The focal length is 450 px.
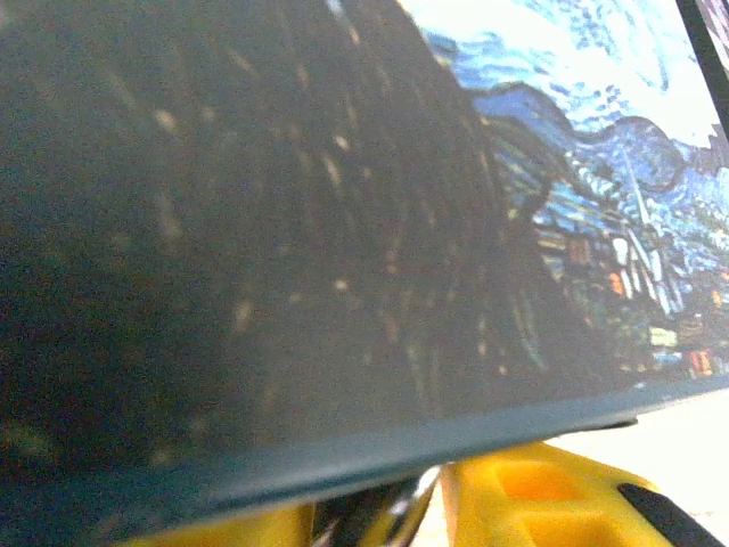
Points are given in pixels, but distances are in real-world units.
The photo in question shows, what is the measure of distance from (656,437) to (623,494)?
7.27 inches

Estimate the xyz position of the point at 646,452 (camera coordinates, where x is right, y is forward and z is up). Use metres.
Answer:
(0.127, 0.197, -0.080)

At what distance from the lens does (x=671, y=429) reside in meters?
0.22

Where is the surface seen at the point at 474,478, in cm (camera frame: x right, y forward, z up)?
(1.7, 6.6, -3.0)

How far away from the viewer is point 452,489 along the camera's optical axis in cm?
7.5

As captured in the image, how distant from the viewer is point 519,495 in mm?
71

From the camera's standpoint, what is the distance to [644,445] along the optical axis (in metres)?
0.20

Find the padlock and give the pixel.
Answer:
[382, 516]

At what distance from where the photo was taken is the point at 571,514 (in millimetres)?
57

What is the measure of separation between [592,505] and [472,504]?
0.02 metres

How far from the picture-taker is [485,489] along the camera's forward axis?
62mm

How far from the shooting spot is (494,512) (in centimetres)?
5.7

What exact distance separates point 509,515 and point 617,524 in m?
0.01

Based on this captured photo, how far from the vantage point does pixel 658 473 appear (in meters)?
0.20
